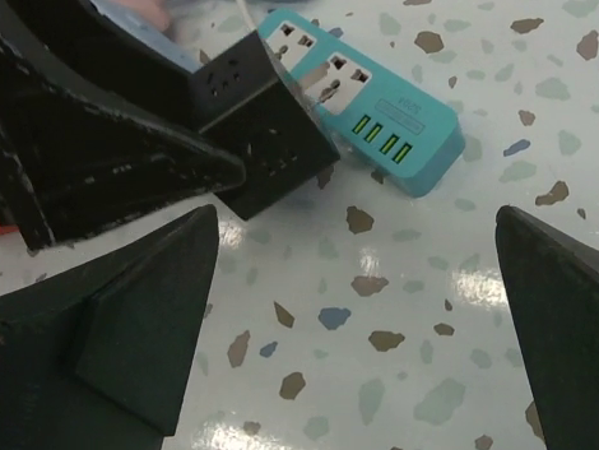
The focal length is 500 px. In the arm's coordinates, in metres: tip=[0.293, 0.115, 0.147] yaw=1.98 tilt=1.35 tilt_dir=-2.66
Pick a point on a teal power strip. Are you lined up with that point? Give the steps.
Teal power strip: at (403, 130)
Where the gripper would land if lowered straight down: (437, 302)
Error right in the picture ≈ -0.008 m
Error up in the picture ≈ 0.087 m
Picture right, in the arm's axes = (cos(yaw), sin(yaw)) = (cos(1.98), sin(1.98)) = (-0.398, 0.917)
Picture up, in the arm's axes = (-sin(yaw), cos(yaw)) = (-0.917, -0.398)
Move = error right * picture right + error up * picture up = -0.008 * (-0.398, 0.917) + 0.087 * (-0.917, -0.398) = (-0.077, -0.042) m
New position = tip + move = (0.293, 0.115) + (-0.077, -0.042) = (0.216, 0.073) m
Distance to move = sqrt((-0.077)^2 + (-0.042)^2) = 0.088 m
Lined up (within 0.02 m)? 0.088 >= 0.02, so no
